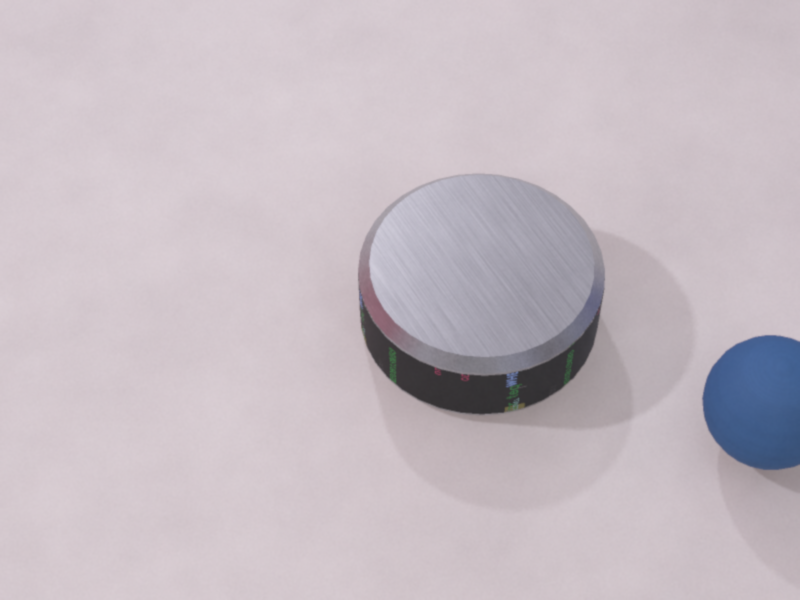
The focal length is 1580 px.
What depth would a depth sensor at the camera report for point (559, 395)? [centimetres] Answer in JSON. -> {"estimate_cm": 55}
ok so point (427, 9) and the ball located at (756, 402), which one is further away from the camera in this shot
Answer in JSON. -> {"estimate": "point (427, 9)"}
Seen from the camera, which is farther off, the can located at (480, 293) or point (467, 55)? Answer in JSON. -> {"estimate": "point (467, 55)"}
